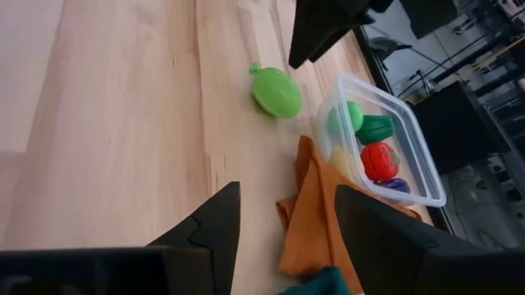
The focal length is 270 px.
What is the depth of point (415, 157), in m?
0.398
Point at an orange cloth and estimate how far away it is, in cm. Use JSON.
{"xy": [314, 250], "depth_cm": 24.9}
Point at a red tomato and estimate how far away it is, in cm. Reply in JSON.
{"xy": [380, 160], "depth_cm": 35.7}
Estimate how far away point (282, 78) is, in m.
0.327
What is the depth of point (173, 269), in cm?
3.9
